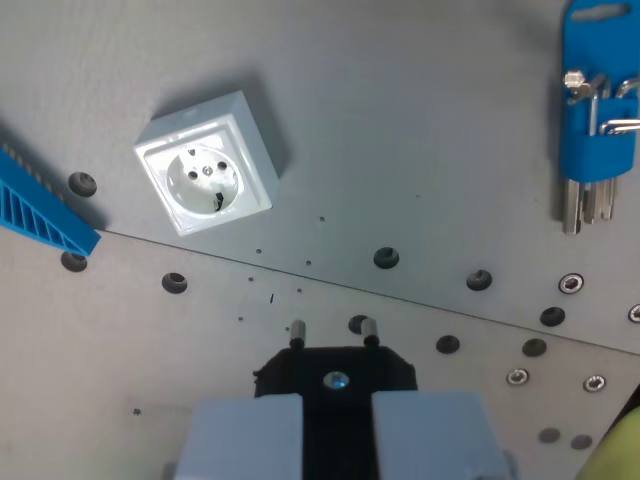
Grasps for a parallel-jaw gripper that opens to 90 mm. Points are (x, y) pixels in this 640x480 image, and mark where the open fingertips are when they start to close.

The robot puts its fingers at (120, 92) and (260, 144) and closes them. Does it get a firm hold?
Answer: No

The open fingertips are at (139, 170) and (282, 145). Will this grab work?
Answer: Yes

